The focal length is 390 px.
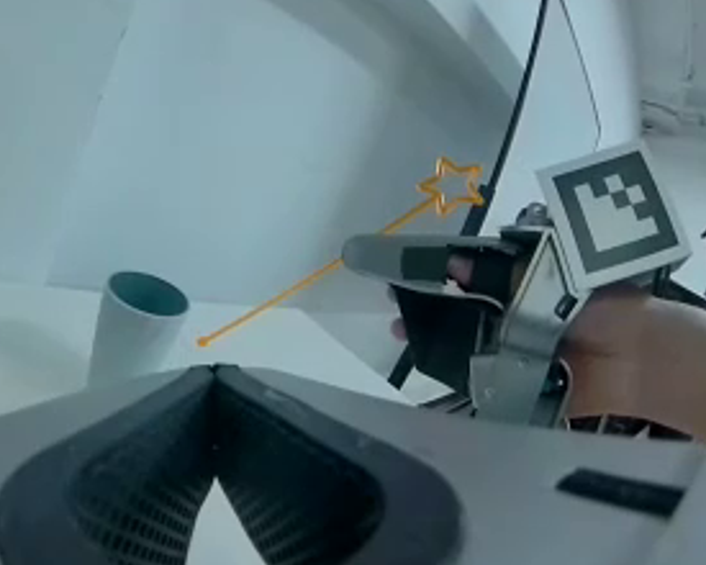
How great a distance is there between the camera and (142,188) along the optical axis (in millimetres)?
613

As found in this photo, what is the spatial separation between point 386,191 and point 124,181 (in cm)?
76.0

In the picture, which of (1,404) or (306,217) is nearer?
(1,404)

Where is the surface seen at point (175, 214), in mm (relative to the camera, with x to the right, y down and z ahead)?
(-337, -124, 690)

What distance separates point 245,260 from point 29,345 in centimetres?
59.1

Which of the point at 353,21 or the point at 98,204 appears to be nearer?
the point at 98,204

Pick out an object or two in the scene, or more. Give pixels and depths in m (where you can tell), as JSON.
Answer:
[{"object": "cup", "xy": [142, 319], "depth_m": 0.283}, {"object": "star stick", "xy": [329, 268]}]

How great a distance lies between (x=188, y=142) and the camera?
637 mm

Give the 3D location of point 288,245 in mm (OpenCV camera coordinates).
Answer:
(-154, -89, 958)

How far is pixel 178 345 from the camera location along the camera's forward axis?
18.61 inches

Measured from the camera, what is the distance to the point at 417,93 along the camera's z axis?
1.06 m

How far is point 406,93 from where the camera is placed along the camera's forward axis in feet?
3.39

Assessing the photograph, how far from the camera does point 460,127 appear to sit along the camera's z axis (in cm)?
131.1

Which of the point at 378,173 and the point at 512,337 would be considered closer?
the point at 512,337

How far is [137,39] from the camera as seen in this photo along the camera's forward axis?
47.5 centimetres

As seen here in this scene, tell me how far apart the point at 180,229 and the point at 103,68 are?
16.23 inches

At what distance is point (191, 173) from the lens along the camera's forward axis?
67.2 centimetres

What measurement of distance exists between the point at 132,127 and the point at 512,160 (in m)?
0.85
